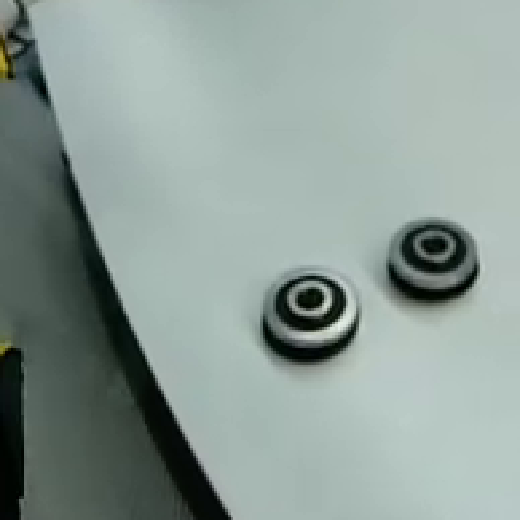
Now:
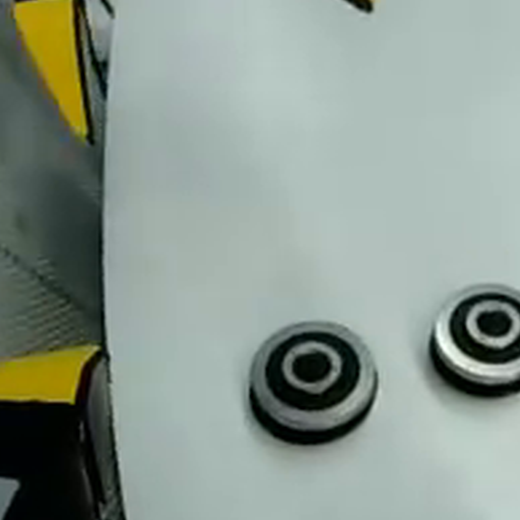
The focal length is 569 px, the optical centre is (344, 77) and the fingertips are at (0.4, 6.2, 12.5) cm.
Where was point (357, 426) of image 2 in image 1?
[352, 338]
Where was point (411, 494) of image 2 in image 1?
[405, 385]
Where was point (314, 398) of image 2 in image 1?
[317, 321]
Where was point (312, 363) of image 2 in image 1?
[309, 296]
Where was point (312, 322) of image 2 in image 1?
[301, 268]
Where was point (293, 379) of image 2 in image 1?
[298, 310]
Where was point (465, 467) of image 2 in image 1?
[439, 357]
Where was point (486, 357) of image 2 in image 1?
[433, 270]
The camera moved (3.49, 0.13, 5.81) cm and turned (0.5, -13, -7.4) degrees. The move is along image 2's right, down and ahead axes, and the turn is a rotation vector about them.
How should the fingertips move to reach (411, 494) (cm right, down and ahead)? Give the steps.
Same point in image 1: (405, 385)
Lens distortion: too large to triangulate
Depth by eye ≈ 14.4 cm
Right of the camera ≈ 2.1 cm
Down from the camera ≈ 13.2 cm
From the fingertips = (right, down, depth) - fingertips = (2.1, 13.2, 14.4) - (0.4, 6.2, 12.5) = (1.7, 7.0, 1.9) cm
Between the fingers? no
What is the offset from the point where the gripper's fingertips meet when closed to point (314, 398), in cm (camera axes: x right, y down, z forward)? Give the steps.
Same point in image 1: (317, 321)
Lens distortion: large, but it mostly cancels out here
With the camera's turn undone = (317, 321) rotated by (-0.5, 13, 7.4) degrees = (415, 332)
Shift in x = 415 - 314 = 101 px
Pixels from centre = 415 - 344 = 71 px
Depth = (focal length × move right - pixels from centre × move ahead) / shift = (569 × 3.49 - 71 × 5.81) / 101 = (1985.81 - 412.51) / 101 = 1573.3 / 101 = 15.6 cm
Right of the camera ≈ -0.9 cm
Down from the camera ≈ 9.9 cm
From the fingertips = (right, down, depth) - fingertips = (-0.9, 9.9, 15.6) - (0.4, 6.2, 12.5) = (-1.3, 3.7, 3.1) cm
Between the fingers? no
